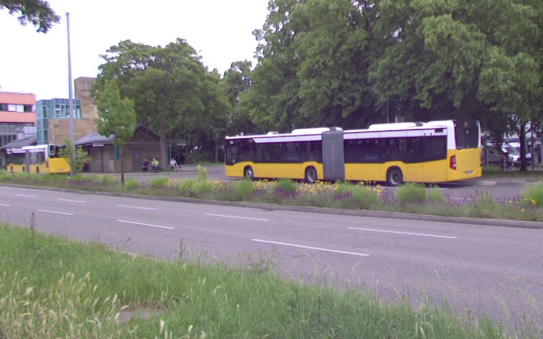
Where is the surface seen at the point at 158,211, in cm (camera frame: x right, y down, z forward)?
(-388, 142, 2017)

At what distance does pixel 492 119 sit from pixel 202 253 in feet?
76.9

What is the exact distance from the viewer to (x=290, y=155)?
34.9 metres

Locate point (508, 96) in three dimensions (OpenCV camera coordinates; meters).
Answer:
(11.05, -3.33, 25.70)

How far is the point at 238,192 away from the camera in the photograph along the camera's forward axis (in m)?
22.7

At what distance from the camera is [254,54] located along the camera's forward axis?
133 feet

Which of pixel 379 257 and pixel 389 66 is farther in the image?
pixel 389 66

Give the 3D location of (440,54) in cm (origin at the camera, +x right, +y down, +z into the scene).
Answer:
(786, -518, 2585)

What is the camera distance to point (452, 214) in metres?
15.1

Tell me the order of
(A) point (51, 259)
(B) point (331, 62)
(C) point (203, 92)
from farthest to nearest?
1. (C) point (203, 92)
2. (B) point (331, 62)
3. (A) point (51, 259)

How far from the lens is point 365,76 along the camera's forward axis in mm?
33493

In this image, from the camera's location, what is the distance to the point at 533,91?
27.4 metres

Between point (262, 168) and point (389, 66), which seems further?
point (262, 168)

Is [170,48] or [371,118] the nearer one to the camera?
[371,118]

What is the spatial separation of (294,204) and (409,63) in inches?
497

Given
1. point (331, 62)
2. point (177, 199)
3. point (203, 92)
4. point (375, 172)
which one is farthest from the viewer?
point (203, 92)

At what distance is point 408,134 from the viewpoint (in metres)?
26.7

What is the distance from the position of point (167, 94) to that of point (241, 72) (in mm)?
22163

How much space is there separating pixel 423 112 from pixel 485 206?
62.6 feet

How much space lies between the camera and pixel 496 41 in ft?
87.8

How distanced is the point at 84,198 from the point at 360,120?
17.0 m

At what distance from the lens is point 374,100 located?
116 ft

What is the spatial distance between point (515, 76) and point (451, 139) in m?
4.36
